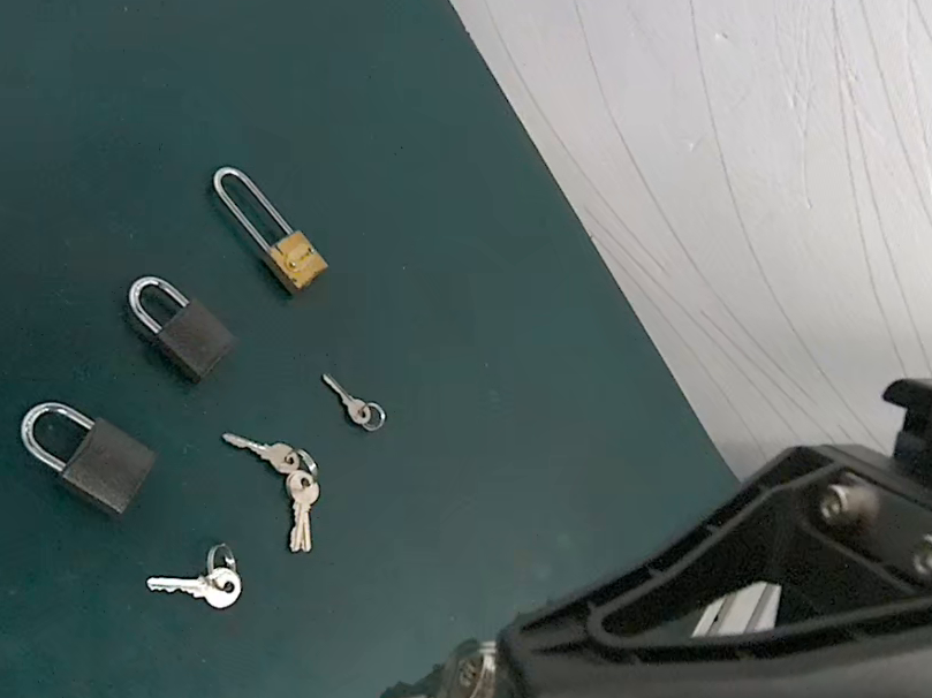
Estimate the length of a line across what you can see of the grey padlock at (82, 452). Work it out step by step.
Actual size ≈ 5.4 cm
Edges: (24, 418), (140, 487)
Apparent size = √((140 - 24)² + (487 - 418)²) = 135 px
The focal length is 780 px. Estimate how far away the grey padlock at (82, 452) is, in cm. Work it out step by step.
Distance = focal length · actual size / apparent size = 780 · 5.4 / 135 = 31.2 cm
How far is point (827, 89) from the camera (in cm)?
57.9
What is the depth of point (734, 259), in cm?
66.8
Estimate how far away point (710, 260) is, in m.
0.680
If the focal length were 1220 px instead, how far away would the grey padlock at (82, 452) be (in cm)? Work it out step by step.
Distance = focal length · actual size / apparent size = 1220 · 5.4 / 135 = 48.8 cm
